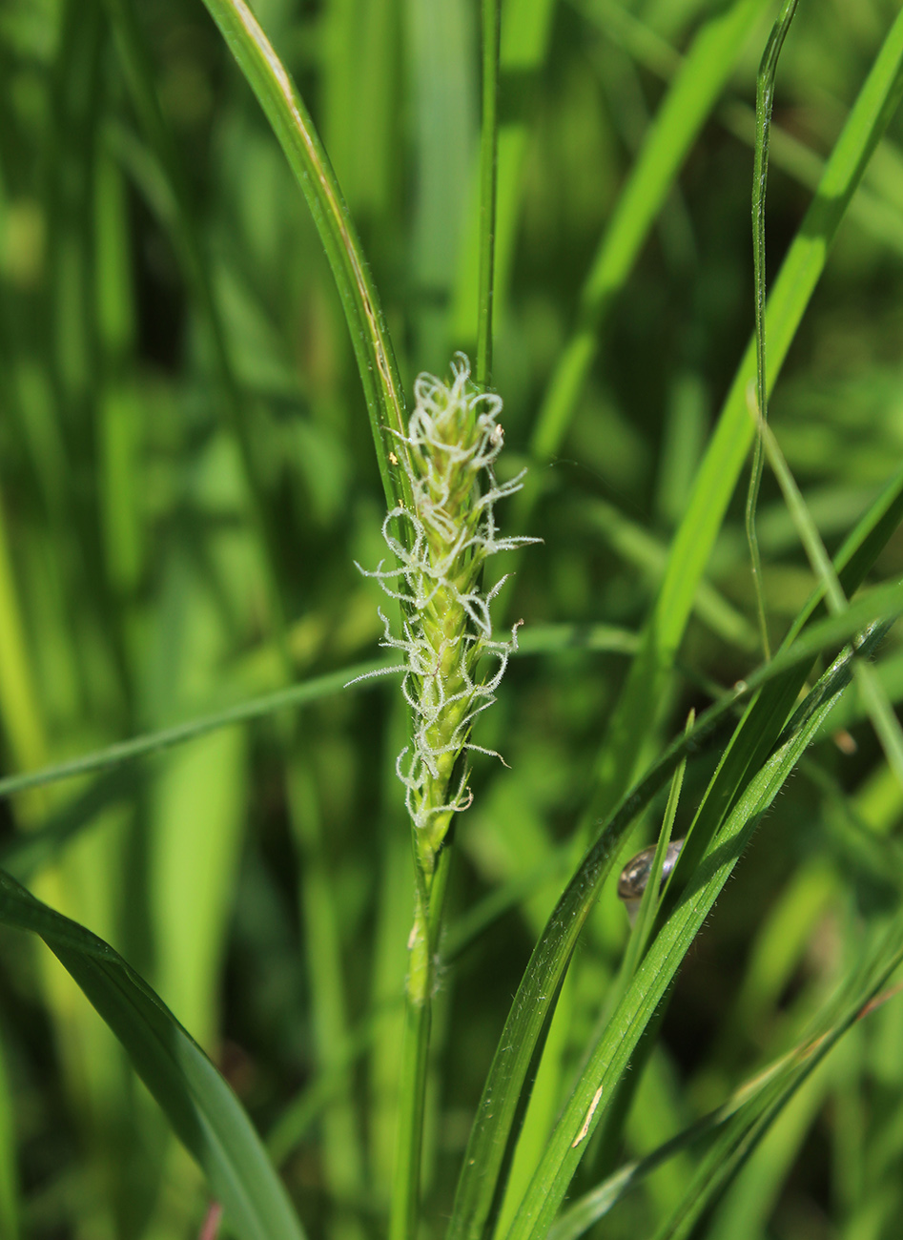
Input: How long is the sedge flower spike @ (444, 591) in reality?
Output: My estimate is 0.9 in.
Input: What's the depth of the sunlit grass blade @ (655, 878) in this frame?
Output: The depth is 2.8 in.
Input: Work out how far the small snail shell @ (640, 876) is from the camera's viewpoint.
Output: Maybe 2.9 in.
